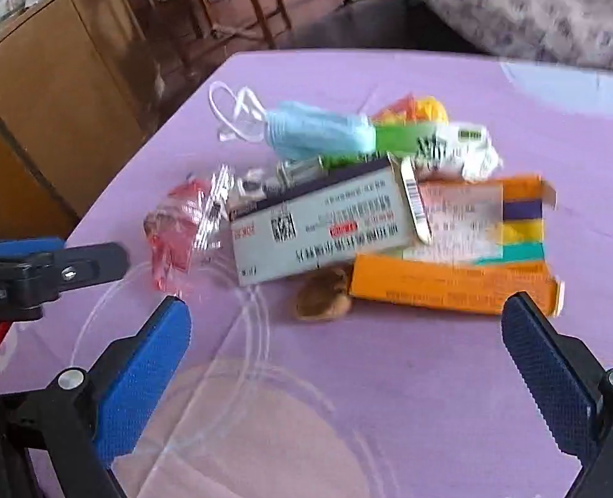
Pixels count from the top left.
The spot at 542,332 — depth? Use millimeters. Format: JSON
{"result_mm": 82}
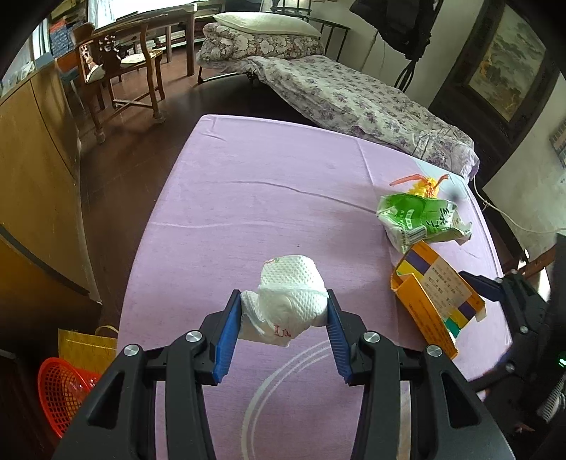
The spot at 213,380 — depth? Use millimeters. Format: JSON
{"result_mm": 62}
